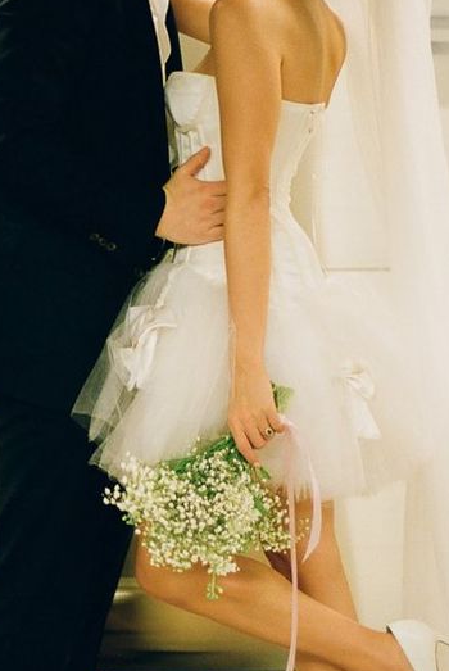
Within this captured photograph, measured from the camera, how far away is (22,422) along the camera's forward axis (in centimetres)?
278

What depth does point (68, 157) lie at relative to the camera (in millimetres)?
2651

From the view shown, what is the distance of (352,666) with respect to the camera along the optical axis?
2807mm

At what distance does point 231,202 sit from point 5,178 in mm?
371

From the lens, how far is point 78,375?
9.04 feet

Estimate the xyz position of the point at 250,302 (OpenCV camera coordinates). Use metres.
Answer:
(0.04, -0.05, 2.65)

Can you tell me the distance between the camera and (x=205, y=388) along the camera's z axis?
2.74 metres

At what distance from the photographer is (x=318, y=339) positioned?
9.12 ft

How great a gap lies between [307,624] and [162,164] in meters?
0.81

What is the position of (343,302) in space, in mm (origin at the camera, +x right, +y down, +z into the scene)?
(205, -58, 2846)

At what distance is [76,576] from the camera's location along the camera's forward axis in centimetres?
279

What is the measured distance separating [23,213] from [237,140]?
1.25 feet

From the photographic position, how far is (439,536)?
2.96 m

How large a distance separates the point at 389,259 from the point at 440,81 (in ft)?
2.44

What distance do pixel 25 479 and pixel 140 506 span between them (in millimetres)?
221

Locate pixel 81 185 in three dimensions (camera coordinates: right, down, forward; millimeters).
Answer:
(-233, -245, 2663)

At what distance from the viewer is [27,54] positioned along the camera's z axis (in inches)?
103

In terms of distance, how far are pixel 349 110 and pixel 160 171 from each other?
0.72 meters
